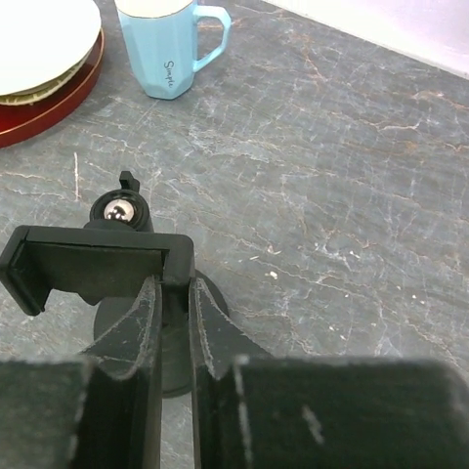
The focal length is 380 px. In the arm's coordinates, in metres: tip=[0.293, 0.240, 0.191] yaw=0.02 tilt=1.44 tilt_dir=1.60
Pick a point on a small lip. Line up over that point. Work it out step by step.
Small lip: at (85, 80)
Going straight down, the gripper lands at: (178, 288)
Offset right in the image ≈ -0.120 m
Offset up in the image ≈ 0.334 m
Image right, in the arm's axes = (cos(yaw), sin(yaw)) = (cos(0.02), sin(0.02)) = (1.000, 0.020)
Image up, in the arm's axes = (-sin(yaw), cos(yaw)) = (-0.020, 1.000)
Move = offset right × image right + offset up × image up = -0.120 × (1.000, 0.020) + 0.334 × (-0.020, 1.000) = (-0.127, 0.332) m
Target = tip + move = (0.293, 0.240) + (-0.127, 0.332) = (0.166, 0.572) m
Length of the move = √((-0.127)² + 0.332²) = 0.355 m
Lined up to begin with (within 0.02 m)? 0.355 ≥ 0.02, so no
